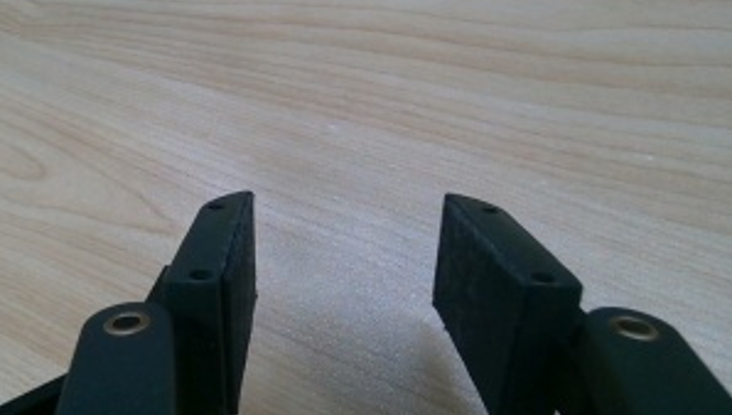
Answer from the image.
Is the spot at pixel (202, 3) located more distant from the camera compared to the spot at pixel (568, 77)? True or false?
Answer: true
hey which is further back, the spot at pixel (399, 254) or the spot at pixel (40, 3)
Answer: the spot at pixel (40, 3)
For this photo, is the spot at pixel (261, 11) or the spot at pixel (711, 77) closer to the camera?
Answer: the spot at pixel (711, 77)
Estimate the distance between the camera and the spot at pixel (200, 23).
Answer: ~18.3 cm
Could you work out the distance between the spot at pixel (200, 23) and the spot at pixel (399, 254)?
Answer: ~11.3 cm
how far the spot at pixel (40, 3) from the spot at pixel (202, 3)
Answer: ~6.7 cm
